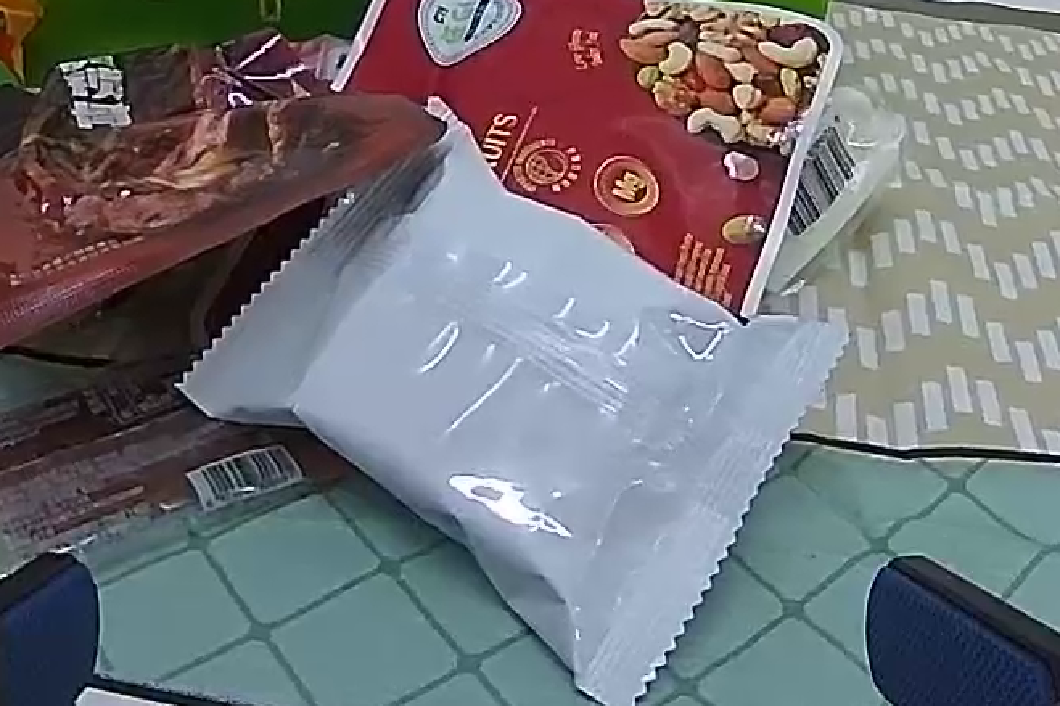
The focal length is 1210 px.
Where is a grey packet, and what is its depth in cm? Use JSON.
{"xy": [531, 410], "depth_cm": 20.1}
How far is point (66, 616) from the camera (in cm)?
11.2
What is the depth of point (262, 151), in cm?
24.8
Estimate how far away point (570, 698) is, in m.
0.187
